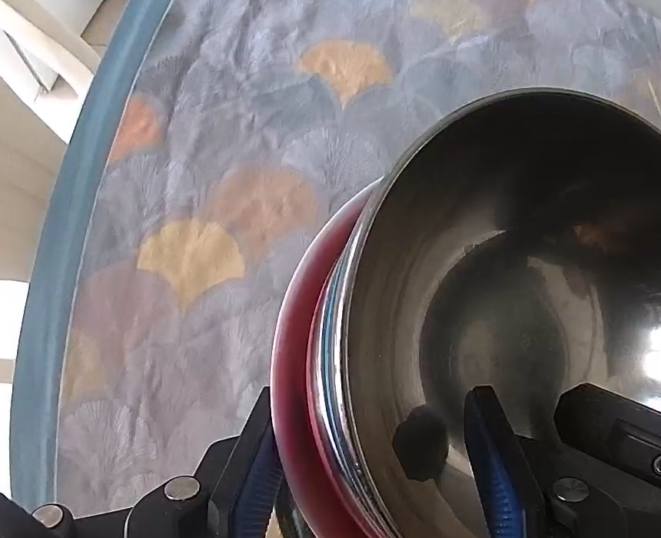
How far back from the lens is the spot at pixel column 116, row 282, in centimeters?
That's 21.8 cm.
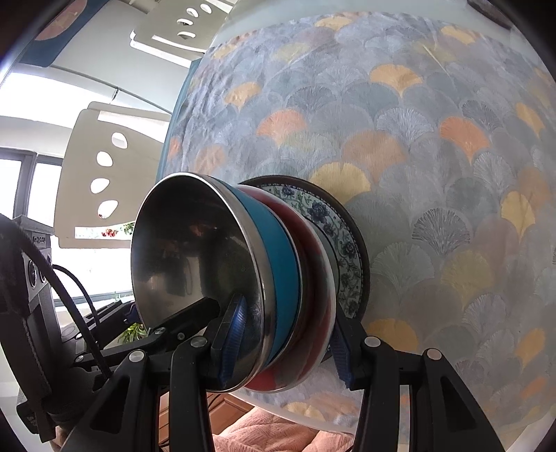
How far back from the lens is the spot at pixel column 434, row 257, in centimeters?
That's 13.0 cm.
